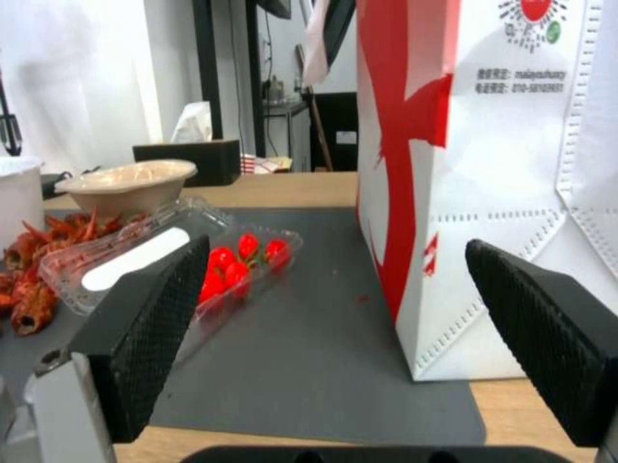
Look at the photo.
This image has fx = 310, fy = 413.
The point at (179, 303) appears at a camera distance of 10 cm.
The photo places the point at (448, 195) at a depth of 19 cm.
Measured from the camera, the point at (302, 186) is 69 cm away.
The camera sees the point at (257, 296) at a depth of 34 cm.
